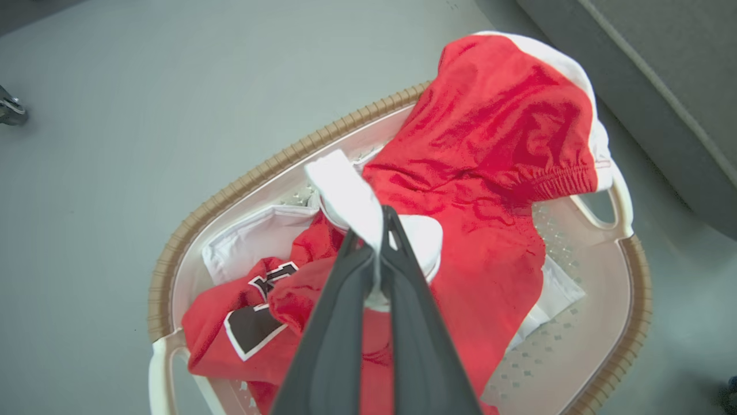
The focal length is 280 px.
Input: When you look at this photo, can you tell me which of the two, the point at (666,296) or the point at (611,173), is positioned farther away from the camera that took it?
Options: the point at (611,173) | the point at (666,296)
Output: the point at (666,296)
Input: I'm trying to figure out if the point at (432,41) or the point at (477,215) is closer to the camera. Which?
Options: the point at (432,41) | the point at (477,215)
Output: the point at (477,215)
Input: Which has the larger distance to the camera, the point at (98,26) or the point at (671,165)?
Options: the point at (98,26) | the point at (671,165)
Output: the point at (98,26)
